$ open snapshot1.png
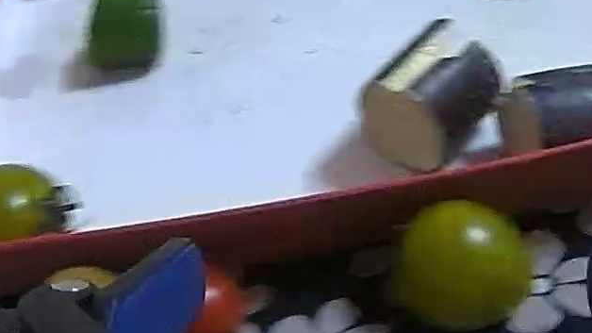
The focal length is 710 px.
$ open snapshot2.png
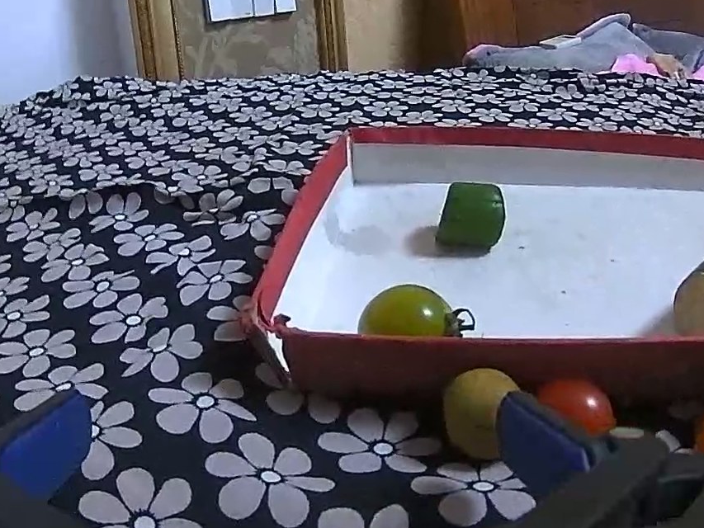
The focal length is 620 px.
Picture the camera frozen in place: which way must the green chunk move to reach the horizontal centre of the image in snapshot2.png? Left
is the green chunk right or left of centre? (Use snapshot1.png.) Left
